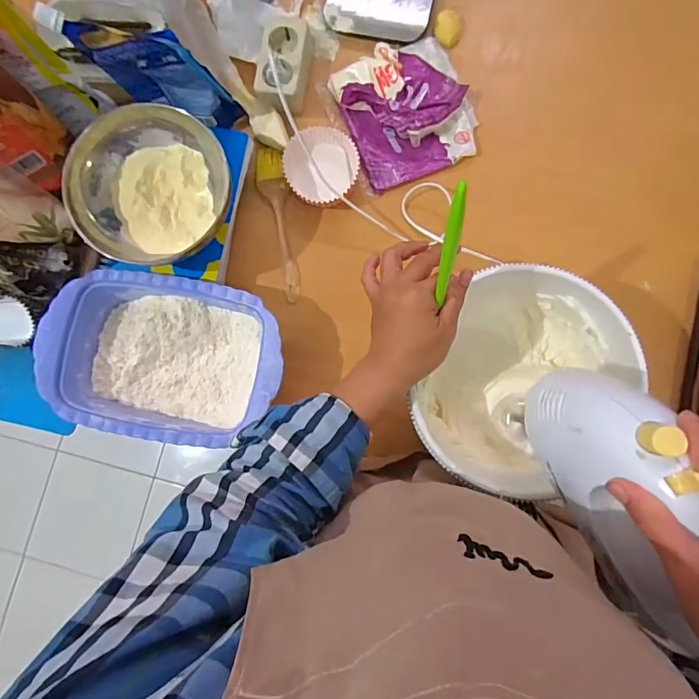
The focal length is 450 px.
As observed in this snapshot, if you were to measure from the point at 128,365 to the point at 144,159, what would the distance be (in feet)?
0.787

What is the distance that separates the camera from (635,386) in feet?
1.303

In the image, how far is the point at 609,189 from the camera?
63.5 centimetres

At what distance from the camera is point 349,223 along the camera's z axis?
579 millimetres

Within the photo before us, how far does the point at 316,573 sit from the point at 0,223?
0.546 metres

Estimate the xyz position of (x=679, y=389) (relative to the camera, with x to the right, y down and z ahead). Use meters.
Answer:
(0.387, 0.047, 0.518)

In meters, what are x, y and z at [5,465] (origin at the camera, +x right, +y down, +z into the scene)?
(-1.094, 0.370, 1.478)

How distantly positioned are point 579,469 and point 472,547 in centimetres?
10.6

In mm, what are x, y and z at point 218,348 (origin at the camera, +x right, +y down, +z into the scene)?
(-157, -1, 551)

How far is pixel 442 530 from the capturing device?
0.881 ft

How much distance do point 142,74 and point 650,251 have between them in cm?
65.4

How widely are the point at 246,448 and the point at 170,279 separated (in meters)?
0.247

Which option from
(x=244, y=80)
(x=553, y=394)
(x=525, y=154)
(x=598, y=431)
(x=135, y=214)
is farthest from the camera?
(x=525, y=154)

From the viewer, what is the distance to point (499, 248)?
2.382ft

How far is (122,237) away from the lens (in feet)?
1.678

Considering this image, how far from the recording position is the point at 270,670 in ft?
0.627

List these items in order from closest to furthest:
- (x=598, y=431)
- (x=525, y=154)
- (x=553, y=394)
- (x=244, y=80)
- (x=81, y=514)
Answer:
(x=598, y=431)
(x=553, y=394)
(x=244, y=80)
(x=525, y=154)
(x=81, y=514)

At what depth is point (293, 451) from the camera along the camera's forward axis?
1.153ft

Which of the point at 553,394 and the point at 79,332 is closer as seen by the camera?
the point at 553,394

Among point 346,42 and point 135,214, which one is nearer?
point 135,214

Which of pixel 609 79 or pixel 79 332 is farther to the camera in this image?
pixel 609 79

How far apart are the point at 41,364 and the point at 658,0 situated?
2.804ft

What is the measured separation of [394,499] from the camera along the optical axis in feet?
1.083
